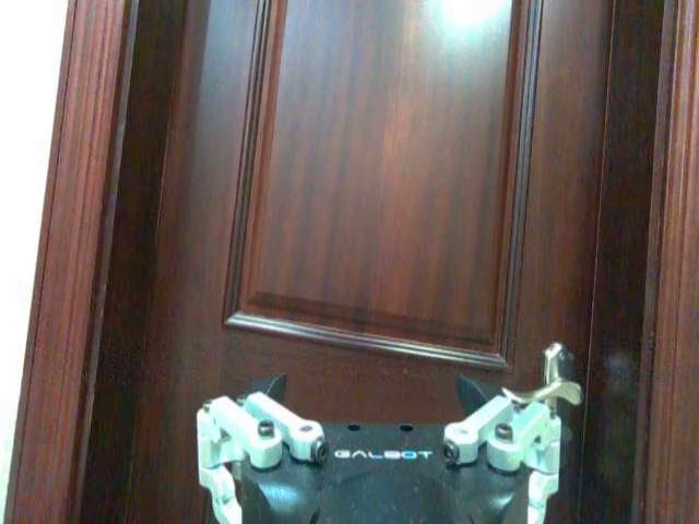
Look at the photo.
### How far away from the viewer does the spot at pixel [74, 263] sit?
41.8 cm

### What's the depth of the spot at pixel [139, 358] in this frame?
50.1 cm

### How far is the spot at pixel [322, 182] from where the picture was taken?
53.0 cm

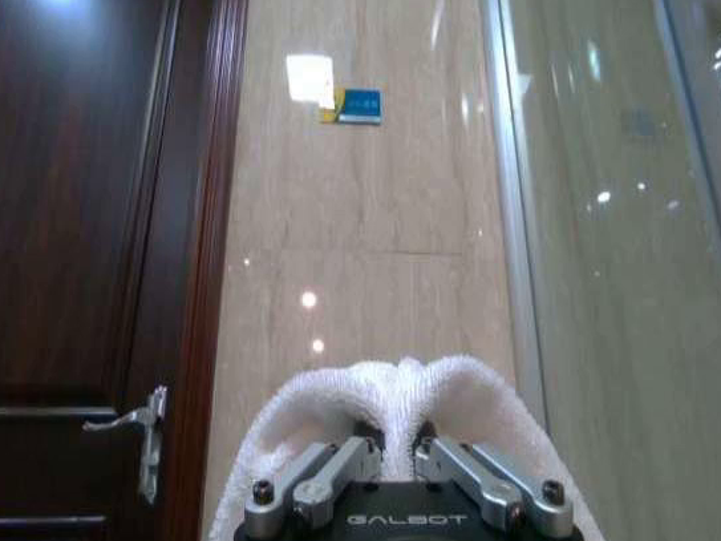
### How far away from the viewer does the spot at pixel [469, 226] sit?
78.2 cm

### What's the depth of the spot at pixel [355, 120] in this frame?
84.0 cm

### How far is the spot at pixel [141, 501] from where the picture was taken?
70.1 cm

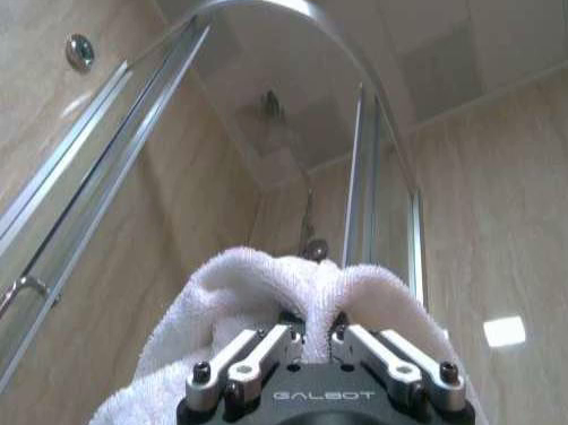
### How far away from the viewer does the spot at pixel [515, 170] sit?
127.2 cm

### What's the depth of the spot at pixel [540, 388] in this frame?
89.3 cm

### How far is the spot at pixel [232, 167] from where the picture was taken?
184.1 cm

